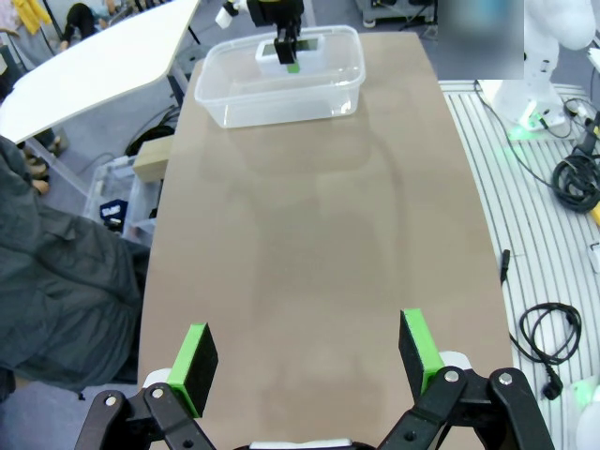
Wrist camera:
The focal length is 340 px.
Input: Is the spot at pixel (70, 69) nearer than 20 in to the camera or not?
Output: no
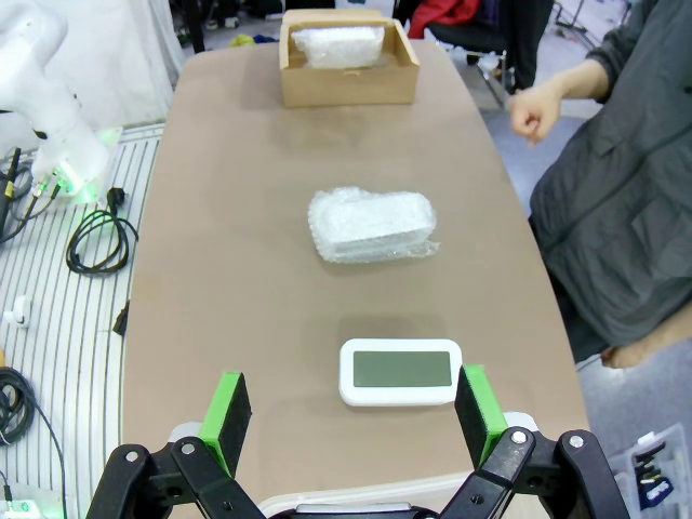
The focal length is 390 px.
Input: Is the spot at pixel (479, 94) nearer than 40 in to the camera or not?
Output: no
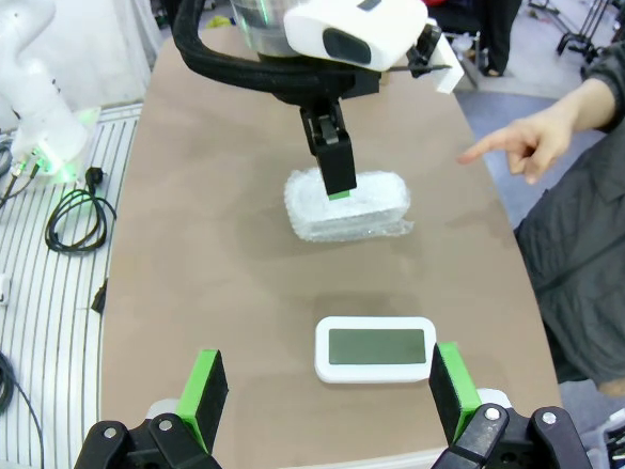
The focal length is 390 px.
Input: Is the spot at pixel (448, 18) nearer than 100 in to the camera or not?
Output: yes
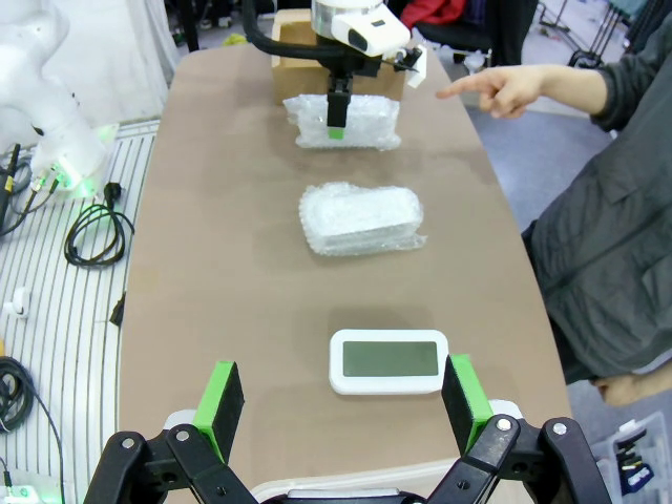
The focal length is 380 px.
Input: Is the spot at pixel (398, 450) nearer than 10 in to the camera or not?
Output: no
